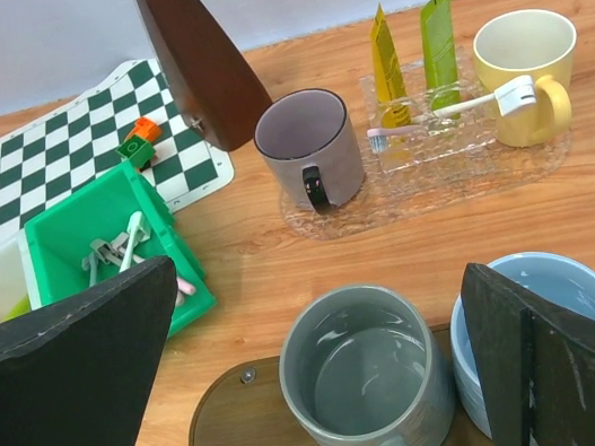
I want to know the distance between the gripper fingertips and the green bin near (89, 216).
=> About 43.1 cm
